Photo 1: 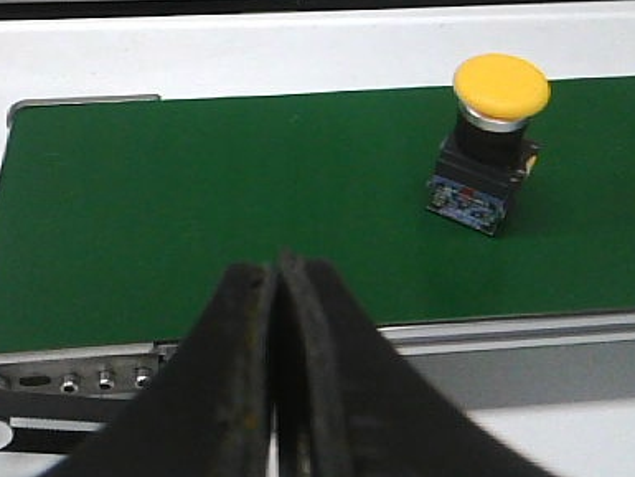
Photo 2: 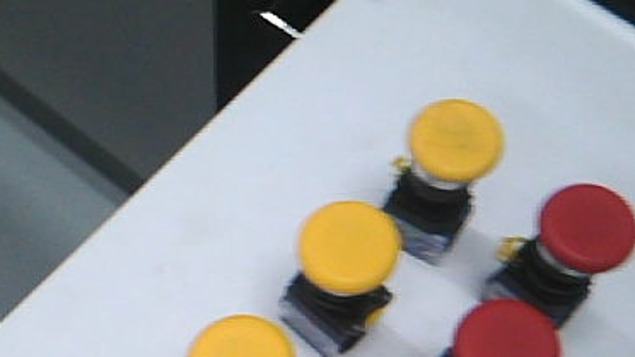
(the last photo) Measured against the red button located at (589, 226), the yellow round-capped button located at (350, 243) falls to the left in the image.
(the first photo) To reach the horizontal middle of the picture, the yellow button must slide left.
